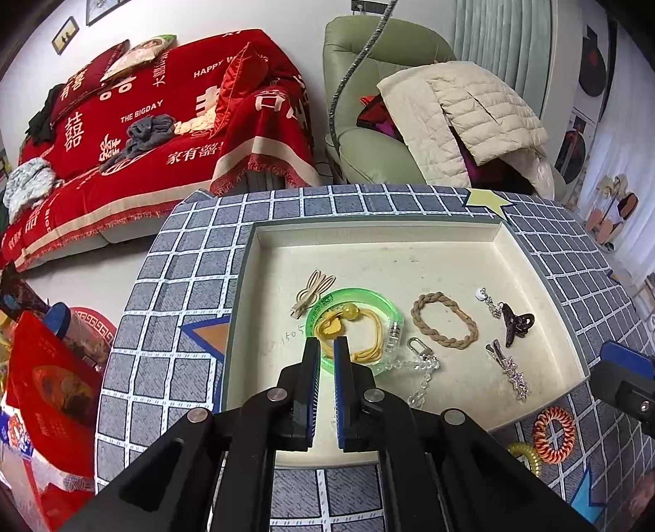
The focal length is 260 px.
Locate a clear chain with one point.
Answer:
(427, 364)

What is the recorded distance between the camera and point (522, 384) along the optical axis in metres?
0.155

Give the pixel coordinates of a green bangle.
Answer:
(367, 295)

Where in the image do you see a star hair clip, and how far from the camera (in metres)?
(511, 369), 0.166 metres

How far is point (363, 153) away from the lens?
0.620 metres

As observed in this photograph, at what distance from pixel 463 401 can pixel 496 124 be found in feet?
2.040

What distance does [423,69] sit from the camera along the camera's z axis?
609 millimetres

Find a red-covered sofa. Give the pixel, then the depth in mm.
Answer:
[159,131], 914 mm

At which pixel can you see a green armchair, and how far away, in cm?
(367,151), 62.0 cm

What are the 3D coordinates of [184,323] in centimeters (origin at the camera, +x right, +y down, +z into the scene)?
(-13.1, 5.1, 20.6)

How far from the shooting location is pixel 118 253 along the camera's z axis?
3.554 ft

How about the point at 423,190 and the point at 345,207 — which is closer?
the point at 345,207

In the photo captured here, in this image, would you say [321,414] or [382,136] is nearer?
[321,414]

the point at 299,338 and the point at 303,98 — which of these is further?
the point at 303,98

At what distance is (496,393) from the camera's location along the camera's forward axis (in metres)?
0.155

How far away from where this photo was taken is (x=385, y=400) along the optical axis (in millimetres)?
75

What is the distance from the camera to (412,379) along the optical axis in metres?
0.171

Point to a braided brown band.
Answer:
[443, 320]

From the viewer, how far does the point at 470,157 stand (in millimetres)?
528

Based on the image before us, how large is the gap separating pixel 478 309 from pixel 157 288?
1.071 ft

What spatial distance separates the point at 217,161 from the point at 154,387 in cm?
74.3

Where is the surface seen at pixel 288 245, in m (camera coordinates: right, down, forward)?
(-0.042, -0.022, 0.272)

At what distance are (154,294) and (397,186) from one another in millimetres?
349
